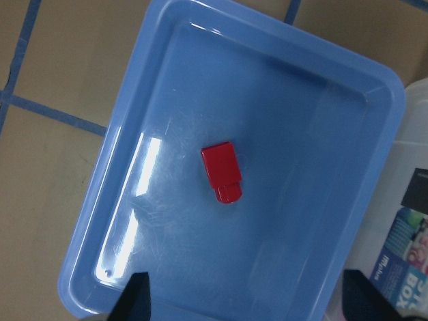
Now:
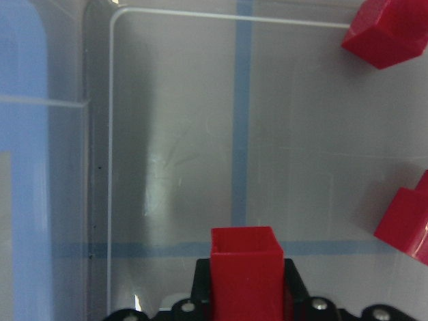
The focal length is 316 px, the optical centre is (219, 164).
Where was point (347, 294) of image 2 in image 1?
out of view
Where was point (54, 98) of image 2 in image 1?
[396, 139]
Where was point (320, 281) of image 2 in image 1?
out of view
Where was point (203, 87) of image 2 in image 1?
out of view
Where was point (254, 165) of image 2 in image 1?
out of view
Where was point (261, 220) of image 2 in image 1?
out of view
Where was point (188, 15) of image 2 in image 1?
out of view
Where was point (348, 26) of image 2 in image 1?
out of view
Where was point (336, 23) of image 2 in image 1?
out of view
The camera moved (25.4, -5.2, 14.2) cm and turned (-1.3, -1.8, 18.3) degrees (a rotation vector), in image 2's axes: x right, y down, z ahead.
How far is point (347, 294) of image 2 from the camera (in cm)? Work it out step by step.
Same point in image 1: out of view, so can't triangulate
Estimated depth: about 21.8 cm
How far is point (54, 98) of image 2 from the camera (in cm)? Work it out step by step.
Same point in image 1: (396, 139)
Lens distortion: small
With the camera's turn undone = (396, 139) rotated by (1.3, 1.8, -18.3) degrees = (391, 74)
Shift in x = 391 - 54 = 337 px
Pixels from centre = 391 - 219 = 172 px
Depth = (focal length * move right - pixels from centre * move ahead) / shift = (316 * 25.4 - 172 * 14.2) / 337 = (8026.4 - 2442.4) / 337 = 5584 / 337 = 16.6 cm
